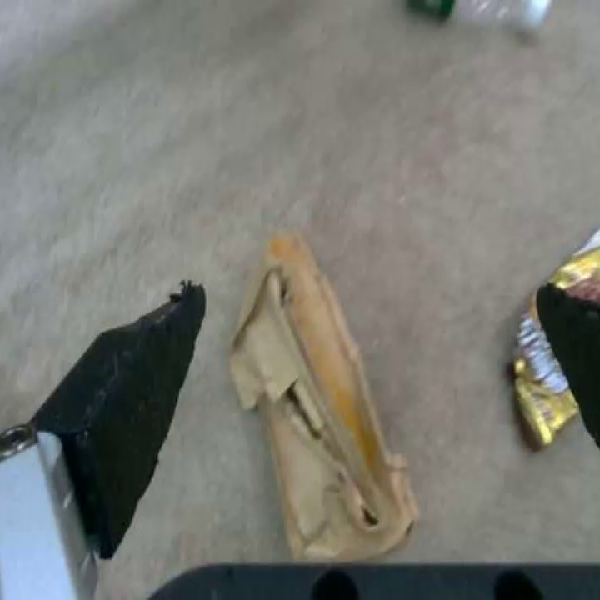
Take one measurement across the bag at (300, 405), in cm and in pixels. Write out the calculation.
Real size ≈ 7.8 cm
Endpoints: (262, 418), (367, 383)
Apparent size = √((367 - 262)² + (418 - 383)²) = 111 px
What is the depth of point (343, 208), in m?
0.38
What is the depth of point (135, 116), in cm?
40.4
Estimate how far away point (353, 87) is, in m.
0.43
